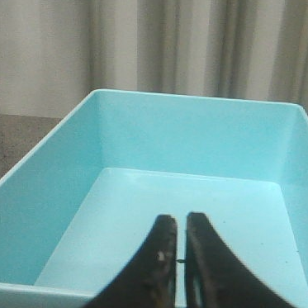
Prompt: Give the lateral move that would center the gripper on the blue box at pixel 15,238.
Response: left 112 mm

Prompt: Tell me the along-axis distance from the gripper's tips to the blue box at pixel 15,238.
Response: 147 mm

